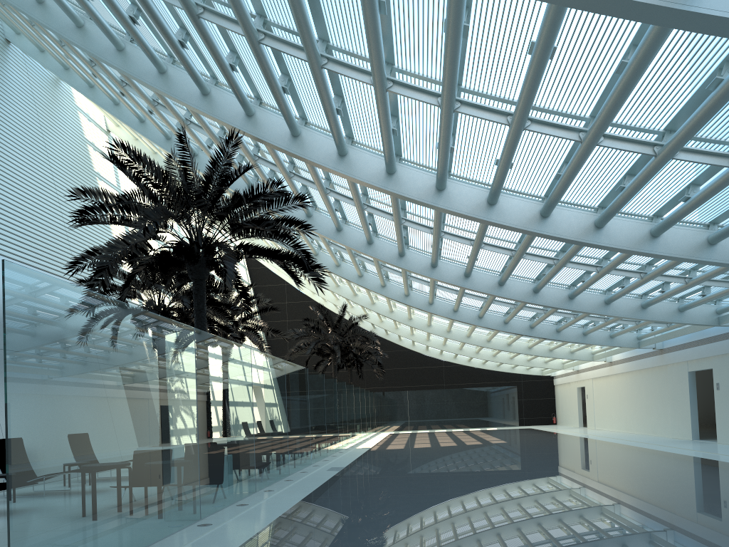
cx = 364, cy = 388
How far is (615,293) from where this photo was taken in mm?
15818

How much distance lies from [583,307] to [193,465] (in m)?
12.2

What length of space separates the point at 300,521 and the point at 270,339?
35478 millimetres

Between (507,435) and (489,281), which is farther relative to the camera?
(507,435)

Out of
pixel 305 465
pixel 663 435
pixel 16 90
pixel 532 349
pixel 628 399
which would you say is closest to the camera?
pixel 305 465

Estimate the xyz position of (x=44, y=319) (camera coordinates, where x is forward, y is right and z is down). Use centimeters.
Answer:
(514, -265, -58)

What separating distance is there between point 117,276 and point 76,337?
1382 cm

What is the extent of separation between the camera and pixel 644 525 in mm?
7101

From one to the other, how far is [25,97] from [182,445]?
1657cm

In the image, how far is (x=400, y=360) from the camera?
4210 centimetres

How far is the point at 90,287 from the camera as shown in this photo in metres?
11.2

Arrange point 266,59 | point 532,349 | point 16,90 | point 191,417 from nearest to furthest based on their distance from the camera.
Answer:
point 191,417 < point 266,59 < point 16,90 < point 532,349

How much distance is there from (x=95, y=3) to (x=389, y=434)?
29.4 m

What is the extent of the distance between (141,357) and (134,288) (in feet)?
34.2

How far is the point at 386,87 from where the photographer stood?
832 centimetres

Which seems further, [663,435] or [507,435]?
[507,435]

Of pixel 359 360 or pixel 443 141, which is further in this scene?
pixel 359 360

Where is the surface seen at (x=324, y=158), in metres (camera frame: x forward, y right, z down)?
(11.39, -0.74, -4.23)

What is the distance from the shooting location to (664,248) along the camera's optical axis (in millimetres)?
10774

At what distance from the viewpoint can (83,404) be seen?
568 centimetres

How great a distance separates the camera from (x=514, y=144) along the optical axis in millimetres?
8545

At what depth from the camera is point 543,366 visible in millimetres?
34718

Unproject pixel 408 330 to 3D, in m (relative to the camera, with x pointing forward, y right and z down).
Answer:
(35.50, 2.50, -3.37)
